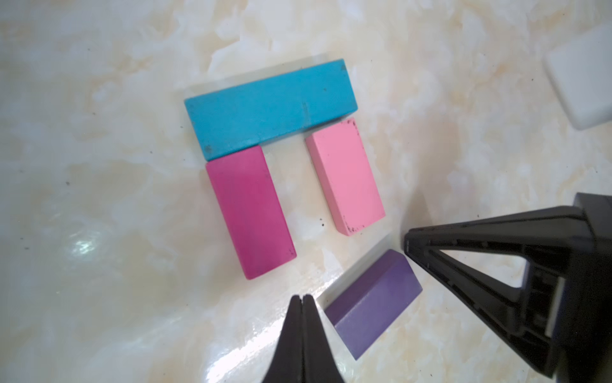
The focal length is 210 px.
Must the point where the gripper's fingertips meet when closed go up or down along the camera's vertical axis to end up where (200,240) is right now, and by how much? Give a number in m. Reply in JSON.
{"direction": "up", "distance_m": 0.023}

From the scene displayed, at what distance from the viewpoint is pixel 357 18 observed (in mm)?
143

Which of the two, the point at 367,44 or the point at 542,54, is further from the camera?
the point at 542,54

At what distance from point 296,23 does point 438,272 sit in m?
0.170

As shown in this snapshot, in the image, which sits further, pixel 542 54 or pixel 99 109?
pixel 542 54

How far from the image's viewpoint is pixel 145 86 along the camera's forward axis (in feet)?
0.358

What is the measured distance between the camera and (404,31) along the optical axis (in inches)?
6.08

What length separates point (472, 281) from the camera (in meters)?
0.126

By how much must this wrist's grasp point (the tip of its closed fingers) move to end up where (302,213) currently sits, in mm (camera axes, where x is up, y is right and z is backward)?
(35, -1, -38)

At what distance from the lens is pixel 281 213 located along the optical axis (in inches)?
4.52

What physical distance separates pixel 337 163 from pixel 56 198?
0.137 m

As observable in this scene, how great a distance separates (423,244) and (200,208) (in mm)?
137

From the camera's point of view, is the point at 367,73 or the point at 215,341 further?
the point at 367,73

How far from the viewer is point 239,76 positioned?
0.122 meters

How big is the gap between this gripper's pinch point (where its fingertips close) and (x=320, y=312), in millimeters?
50

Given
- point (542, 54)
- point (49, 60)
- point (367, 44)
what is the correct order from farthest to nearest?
point (542, 54) > point (367, 44) > point (49, 60)

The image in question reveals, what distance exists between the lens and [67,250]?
0.100m

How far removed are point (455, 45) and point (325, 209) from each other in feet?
0.528

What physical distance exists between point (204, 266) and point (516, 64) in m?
0.291

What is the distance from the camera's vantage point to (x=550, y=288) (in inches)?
3.59

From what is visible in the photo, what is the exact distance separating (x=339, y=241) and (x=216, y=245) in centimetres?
7.5

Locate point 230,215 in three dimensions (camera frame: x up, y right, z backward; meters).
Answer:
(-0.013, -0.036, -0.107)

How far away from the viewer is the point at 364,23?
0.476 ft

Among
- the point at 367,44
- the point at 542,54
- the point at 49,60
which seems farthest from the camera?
the point at 542,54

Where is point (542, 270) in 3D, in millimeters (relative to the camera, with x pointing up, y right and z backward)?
(-34, 103, -92)

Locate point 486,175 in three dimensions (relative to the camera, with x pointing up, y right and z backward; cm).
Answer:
(0.9, 15.3, -17.9)

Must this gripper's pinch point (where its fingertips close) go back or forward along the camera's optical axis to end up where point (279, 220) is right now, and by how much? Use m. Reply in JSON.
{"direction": "forward", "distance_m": 0.019}
